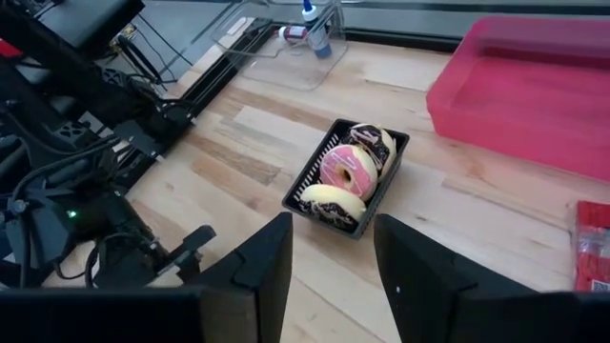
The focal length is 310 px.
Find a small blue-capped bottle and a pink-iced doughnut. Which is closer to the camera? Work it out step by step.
Small blue-capped bottle: pixel (318, 42), depth ~ 59.4 cm
Pink-iced doughnut: pixel (348, 171), depth ~ 39.9 cm
Compare the depths: 39.9 < 59.4
Answer: pink-iced doughnut
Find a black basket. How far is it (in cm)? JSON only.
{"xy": [308, 177], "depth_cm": 43.1}
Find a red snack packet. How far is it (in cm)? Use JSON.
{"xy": [592, 212], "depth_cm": 31.9}
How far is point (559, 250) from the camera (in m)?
0.321
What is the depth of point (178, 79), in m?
0.828
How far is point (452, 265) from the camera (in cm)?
6.8
